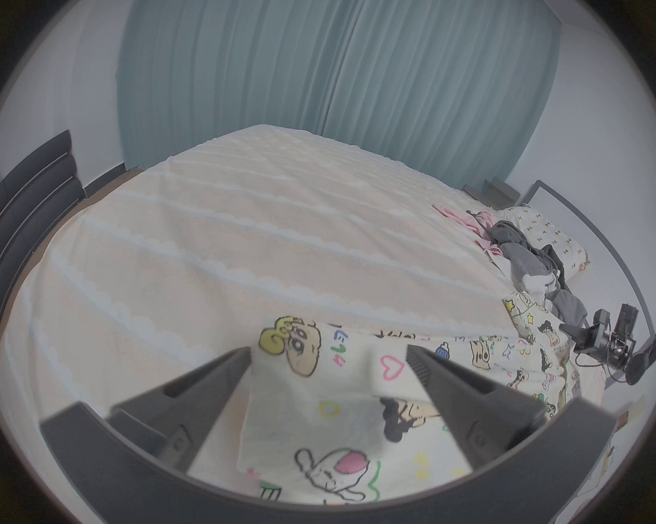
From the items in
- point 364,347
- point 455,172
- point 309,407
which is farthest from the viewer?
point 455,172

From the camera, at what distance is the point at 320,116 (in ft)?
2.96

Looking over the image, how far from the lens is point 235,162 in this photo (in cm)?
33.0

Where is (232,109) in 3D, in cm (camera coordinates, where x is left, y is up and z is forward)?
(60.0, 96.1, 83.2)

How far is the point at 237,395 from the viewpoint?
8.9 cm

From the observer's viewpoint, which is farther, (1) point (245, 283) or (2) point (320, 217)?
(2) point (320, 217)

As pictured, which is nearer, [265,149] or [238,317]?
[238,317]

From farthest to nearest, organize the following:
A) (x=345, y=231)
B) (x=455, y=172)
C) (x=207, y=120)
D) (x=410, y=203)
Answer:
(x=455, y=172), (x=207, y=120), (x=410, y=203), (x=345, y=231)

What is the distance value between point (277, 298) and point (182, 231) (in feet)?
0.45

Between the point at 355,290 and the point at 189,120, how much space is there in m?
1.53

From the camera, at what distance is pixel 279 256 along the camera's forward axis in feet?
0.59

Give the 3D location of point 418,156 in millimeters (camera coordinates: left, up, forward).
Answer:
(-642, 750, 1085)

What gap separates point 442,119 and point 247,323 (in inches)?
59.57

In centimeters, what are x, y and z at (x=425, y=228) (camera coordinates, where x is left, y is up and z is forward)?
(-18.5, 6.2, 31.3)

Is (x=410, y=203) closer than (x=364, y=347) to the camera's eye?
No

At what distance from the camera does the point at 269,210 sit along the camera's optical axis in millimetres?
234

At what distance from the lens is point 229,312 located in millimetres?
126

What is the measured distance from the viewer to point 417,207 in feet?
1.34

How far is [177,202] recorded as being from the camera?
7.75 inches

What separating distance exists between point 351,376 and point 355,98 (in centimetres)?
128.1

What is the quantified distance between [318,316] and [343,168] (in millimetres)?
425

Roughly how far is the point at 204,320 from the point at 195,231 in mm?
112

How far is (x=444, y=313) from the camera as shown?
0.18m
